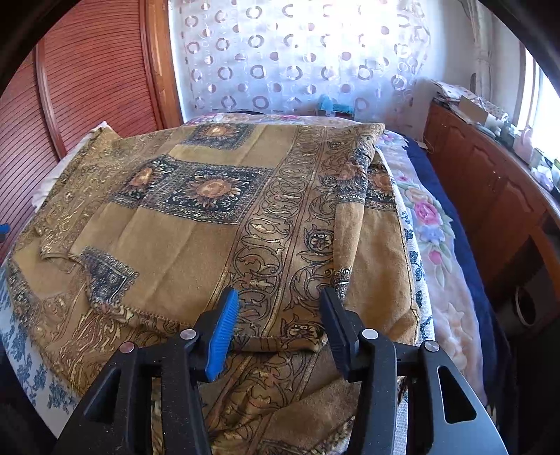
**What distance is the surface at (344, 151) from the camera at, in cm? Leave out the unit.**
24.0

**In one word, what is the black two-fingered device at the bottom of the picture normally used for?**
Grasping

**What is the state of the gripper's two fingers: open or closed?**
Open, with a gap between them

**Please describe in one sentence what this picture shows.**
A black two-fingered gripper is positioned above a rumpled brown patterned cloth spread over floral bedding in a room with wooden furniture and a light curtain with a circular pattern.

**Identify whichever of the cloth at (209, 209) and the curtain at (298, 59) lies farther from the camera.**
curtain

